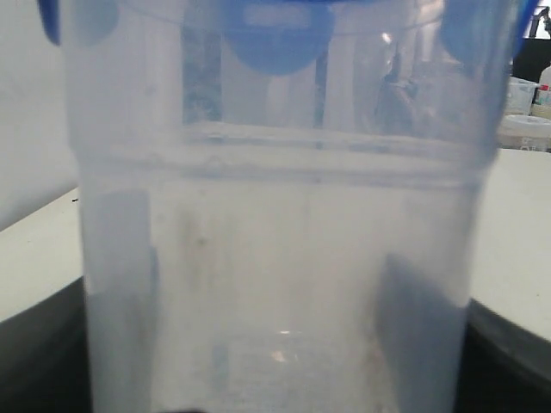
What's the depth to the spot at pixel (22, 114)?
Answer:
421 millimetres.
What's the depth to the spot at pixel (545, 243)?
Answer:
425 millimetres.
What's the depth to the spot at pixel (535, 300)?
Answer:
329 millimetres.
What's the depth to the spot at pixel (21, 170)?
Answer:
427 millimetres.
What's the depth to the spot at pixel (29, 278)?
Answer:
327 millimetres.
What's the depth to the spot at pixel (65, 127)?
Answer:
484 millimetres.
